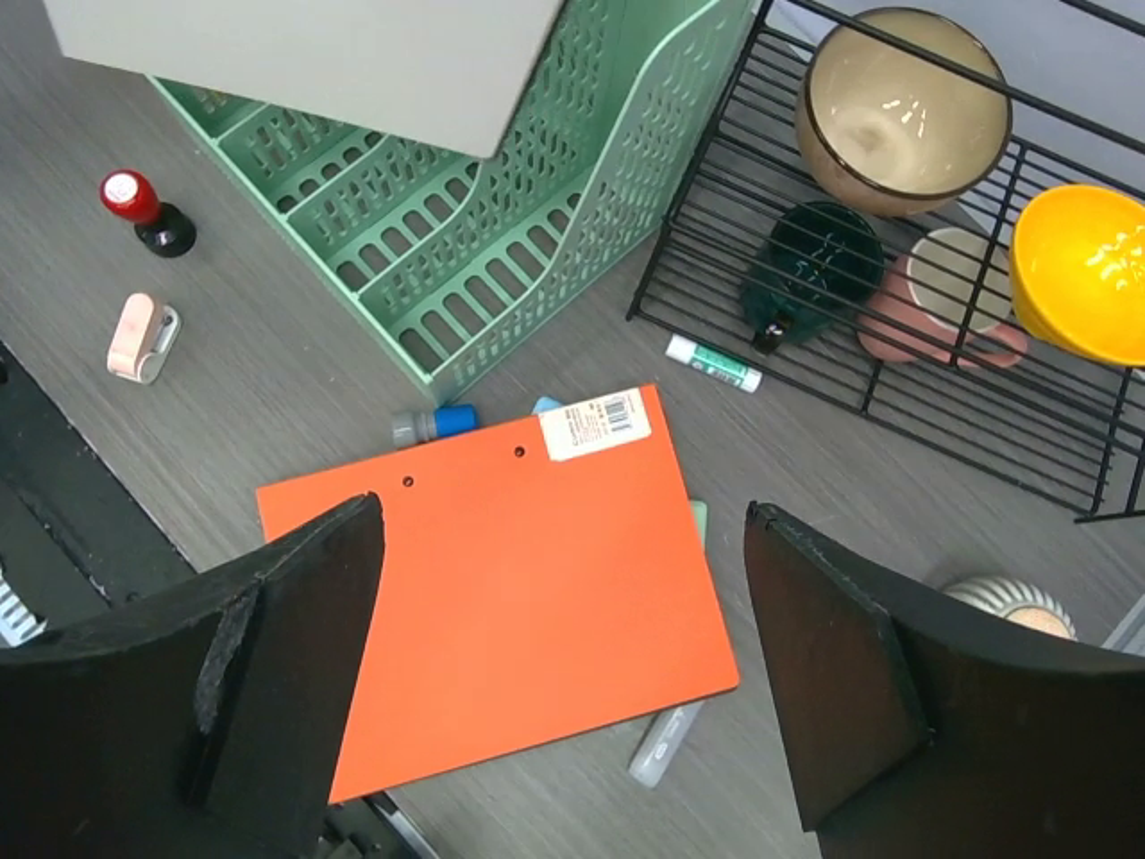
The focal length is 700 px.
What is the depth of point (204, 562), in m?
0.534
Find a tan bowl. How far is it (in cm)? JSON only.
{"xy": [900, 111], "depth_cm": 46.2}
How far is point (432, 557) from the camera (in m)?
0.521
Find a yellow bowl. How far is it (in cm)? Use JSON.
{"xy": [1083, 269], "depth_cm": 45.9}
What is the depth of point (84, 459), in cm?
54.1
